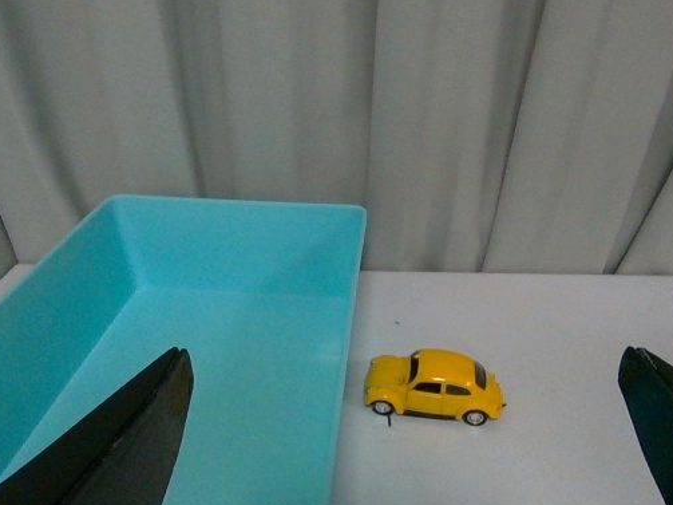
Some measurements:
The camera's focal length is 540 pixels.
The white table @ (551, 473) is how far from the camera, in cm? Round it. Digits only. 37
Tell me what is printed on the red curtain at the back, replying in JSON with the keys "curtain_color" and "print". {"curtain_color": "grey, not red", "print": null}
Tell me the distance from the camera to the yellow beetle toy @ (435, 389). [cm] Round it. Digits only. 40
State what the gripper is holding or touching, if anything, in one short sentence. The gripper is not holding anything; its dark fingers are apart and empty.
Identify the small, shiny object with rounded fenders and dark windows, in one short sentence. It is a toy car shaped like a classic Beetle.
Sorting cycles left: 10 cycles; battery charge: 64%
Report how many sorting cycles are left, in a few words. 10 cycles left
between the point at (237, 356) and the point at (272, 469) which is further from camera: point at (237, 356)
